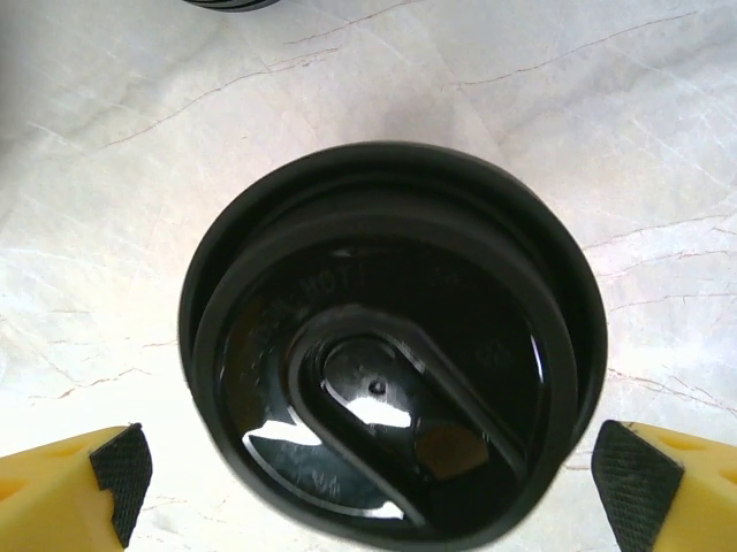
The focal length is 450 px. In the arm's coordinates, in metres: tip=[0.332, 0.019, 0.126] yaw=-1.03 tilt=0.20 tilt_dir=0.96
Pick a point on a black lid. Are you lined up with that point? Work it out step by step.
Black lid: pixel (392, 358)
Where the gripper would land: (370, 447)
Offset right in the image: about 0.004 m
Offset up in the image: about 0.023 m
Image right, in the arm's axes = (cos(yaw), sin(yaw)) = (cos(-1.03), sin(-1.03)) = (0.515, -0.857)
Image up, in the arm's axes = (-sin(yaw), cos(yaw)) = (0.857, 0.515)
Move = offset right * image right + offset up * image up = 0.004 * (0.515, -0.857) + 0.023 * (0.857, 0.515) = (0.022, 0.008) m
Goal = tip + move = (0.332, 0.019) + (0.022, 0.008) = (0.354, 0.027) m
Length of the move = sqrt(0.022^2 + 0.008^2) = 0.023 m
Lined up (within 0.02 m)? 0.023 >= 0.02, so no
